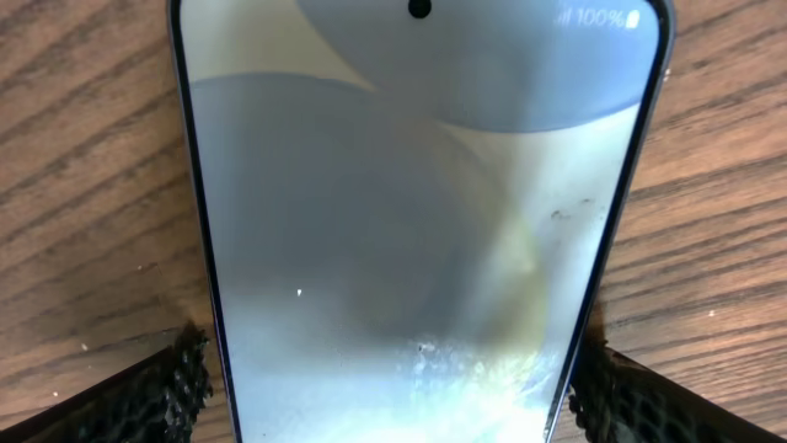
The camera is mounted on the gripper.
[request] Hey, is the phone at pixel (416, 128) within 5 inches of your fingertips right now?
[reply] yes
